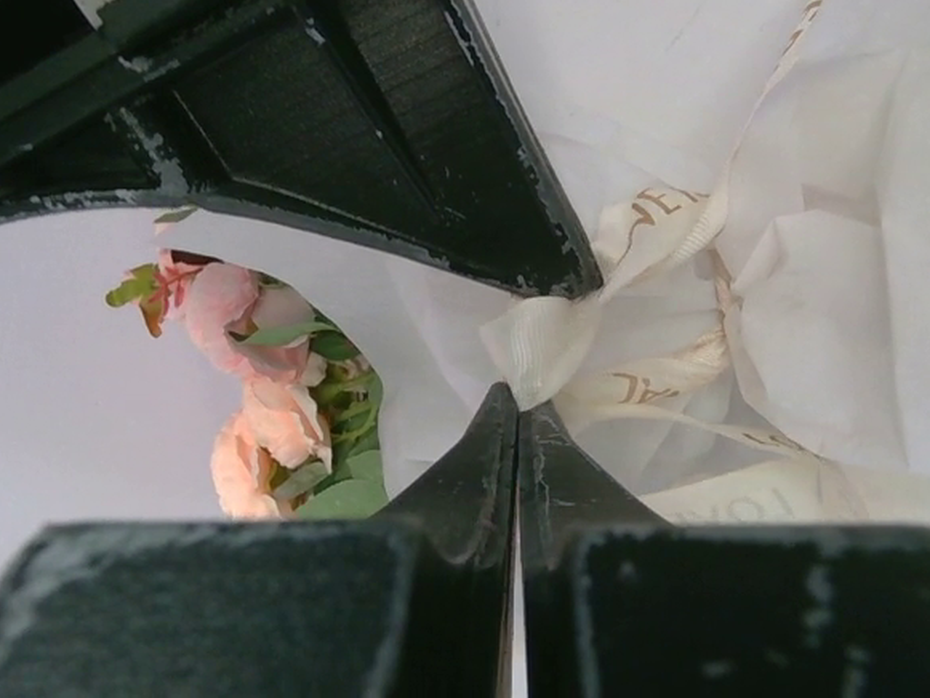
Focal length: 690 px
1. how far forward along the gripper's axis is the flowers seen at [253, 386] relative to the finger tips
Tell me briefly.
Still 10.3 cm.
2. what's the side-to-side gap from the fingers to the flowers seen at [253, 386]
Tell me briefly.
Approximately 12.9 cm left.
